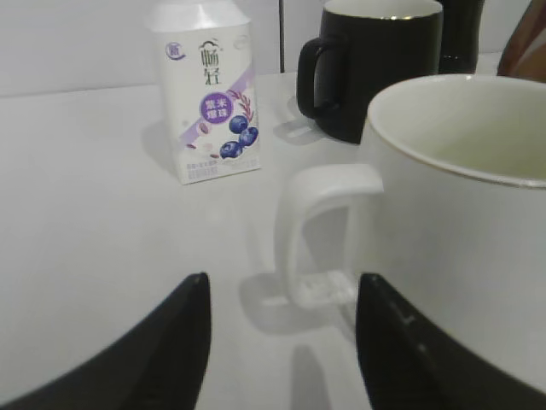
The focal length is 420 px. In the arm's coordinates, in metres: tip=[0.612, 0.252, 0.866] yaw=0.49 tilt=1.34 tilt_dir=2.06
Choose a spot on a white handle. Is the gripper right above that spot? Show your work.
White handle: pixel (319, 190)
Going straight down, the gripper lands at: (281, 390)
Offset right in the image ≈ 0.012 m
Offset up in the image ≈ 0.024 m
Image right, in the arm's axes = (cos(yaw), sin(yaw)) = (cos(0.49), sin(0.49)) = (0.882, 0.471)
Image up, in the arm's axes = (-sin(yaw), cos(yaw)) = (-0.471, 0.882)
Move = offset right × image right + offset up × image up = 0.012 × (0.882, 0.471) + 0.024 × (-0.471, 0.882) = (-0.001, 0.027) m
New position = tip + move = (0.612, 0.252) + (-0.001, 0.027) = (0.611, 0.279) m
Distance to move = √((-0.001)² + 0.027²) = 0.027 m
Lined up (within 0.02 m)? 0.027 ≥ 0.02, so no
